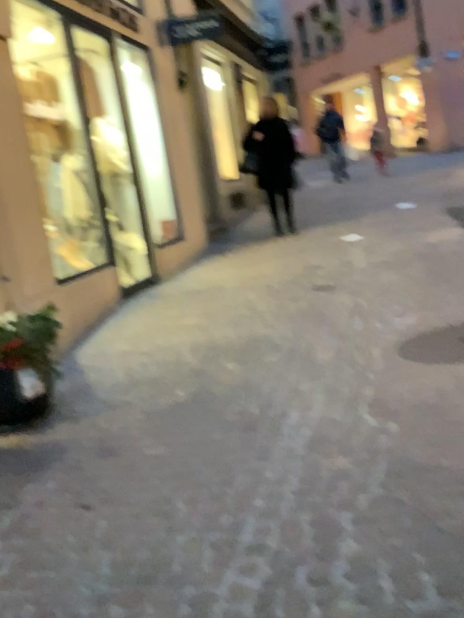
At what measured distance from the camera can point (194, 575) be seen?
2492 mm

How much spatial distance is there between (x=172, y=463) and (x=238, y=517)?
0.62 metres

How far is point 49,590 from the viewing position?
8.36ft

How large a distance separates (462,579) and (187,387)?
7.67 ft

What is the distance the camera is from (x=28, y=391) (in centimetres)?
408

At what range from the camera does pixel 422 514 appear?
255cm

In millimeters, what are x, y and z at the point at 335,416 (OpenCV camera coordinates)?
(468, 484, 3549)

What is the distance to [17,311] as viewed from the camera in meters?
4.39

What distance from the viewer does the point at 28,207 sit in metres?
4.96

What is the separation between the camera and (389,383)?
381cm

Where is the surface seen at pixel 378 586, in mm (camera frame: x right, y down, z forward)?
(413, 776, 2242)

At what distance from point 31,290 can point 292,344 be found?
65.8 inches

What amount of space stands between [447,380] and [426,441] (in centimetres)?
68

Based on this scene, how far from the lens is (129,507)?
3.02 metres

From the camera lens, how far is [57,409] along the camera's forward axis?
4265 mm

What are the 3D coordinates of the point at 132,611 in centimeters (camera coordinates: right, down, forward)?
(-29, 89, 236)
